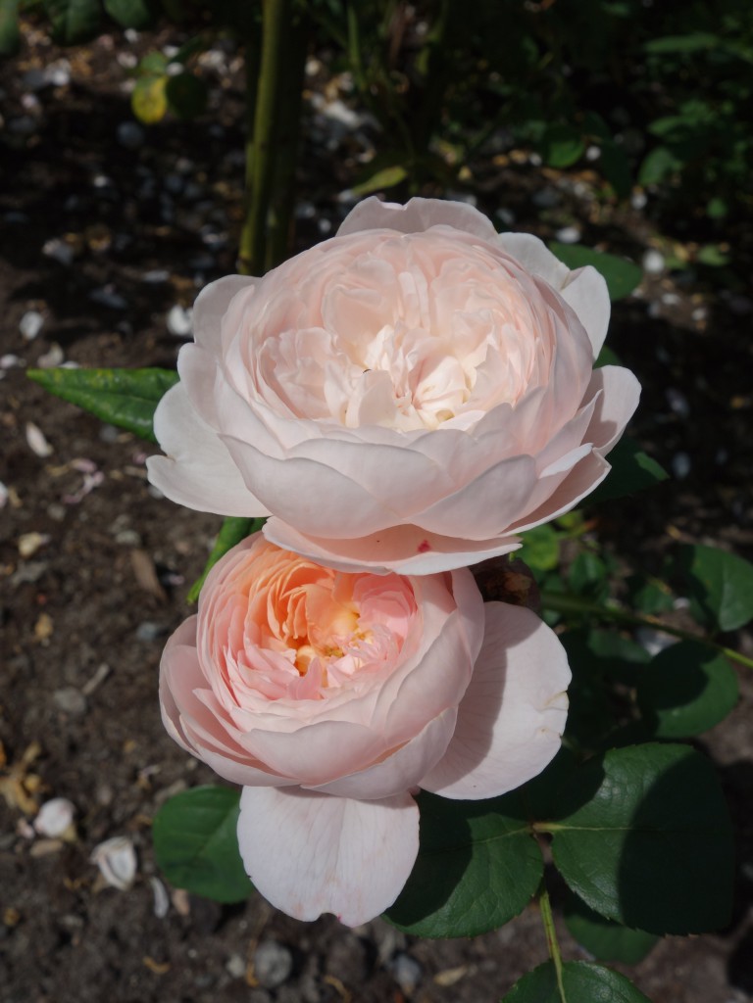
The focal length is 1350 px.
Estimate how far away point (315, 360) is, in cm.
27.9
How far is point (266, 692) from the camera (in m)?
0.27
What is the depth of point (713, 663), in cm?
42.1
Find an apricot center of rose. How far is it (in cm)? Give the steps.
Position in the image: (310, 627)
Edge pixels: (212, 631), (415, 615)
Size in the image = √((415 − 212)² + (631 − 615)²) = 204 px
Physical size ≈ 4.3 cm
Depth = focal length × physical size / size in the image = 1350 × 4.3 / 204 = 28.5 cm
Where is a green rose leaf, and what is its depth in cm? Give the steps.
Position in the image: (646, 839)
Edge pixels: (592, 759), (709, 928)
Size in the image = √((709 − 592)² + (928 − 759)²) = 206 px
Physical size ≈ 5.0 cm
Depth = focal length × physical size / size in the image = 1350 × 5.0 / 206 = 32.8 cm
